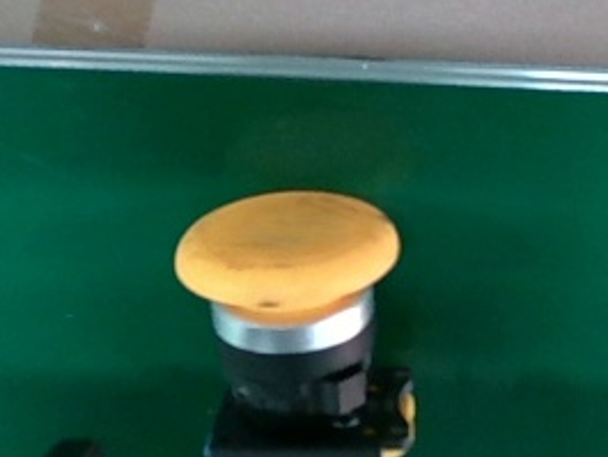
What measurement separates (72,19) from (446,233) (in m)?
0.126

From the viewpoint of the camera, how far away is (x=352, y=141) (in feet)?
0.562

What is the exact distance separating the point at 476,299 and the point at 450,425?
0.028 meters

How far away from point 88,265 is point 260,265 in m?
0.046

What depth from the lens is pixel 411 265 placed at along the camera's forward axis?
17.7 cm

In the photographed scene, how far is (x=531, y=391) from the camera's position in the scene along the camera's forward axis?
18.3 cm

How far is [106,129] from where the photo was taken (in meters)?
0.177

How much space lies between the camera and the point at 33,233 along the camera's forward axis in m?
0.185

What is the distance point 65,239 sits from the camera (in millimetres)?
185

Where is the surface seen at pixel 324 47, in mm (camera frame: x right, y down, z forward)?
(6, -49, 236)

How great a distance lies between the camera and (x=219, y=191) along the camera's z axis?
0.178 m

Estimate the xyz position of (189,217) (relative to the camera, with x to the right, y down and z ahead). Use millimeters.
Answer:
(-22, -3, 180)

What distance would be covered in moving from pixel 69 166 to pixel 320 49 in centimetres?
8.3

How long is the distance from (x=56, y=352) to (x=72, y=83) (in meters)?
0.056

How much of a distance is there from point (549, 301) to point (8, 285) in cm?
10.9

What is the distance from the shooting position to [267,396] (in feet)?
0.542

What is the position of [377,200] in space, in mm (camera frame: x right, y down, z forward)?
(15, -6, 174)

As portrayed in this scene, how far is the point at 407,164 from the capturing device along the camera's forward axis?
171mm
